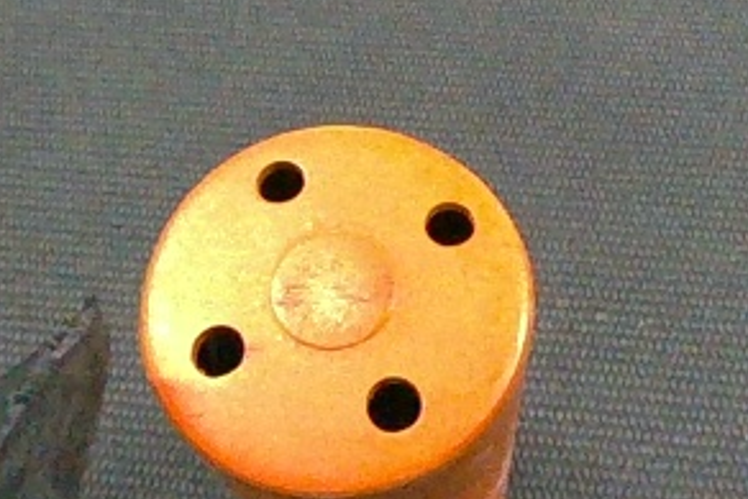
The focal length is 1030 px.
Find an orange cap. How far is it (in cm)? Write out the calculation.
Position in the image: (336, 313)
Edge pixels: (141, 330), (515, 391)
Size in the image = sqrt((515 - 141)**2 + (391 - 330)**2) = 379 px
True size ~ 4.1 cm
Distance = focal length * true size / size in the image = 1030 * 4.1 / 379 = 11.1 cm
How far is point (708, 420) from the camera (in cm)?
18.6
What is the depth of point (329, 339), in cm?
11.3
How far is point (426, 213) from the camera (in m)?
0.12
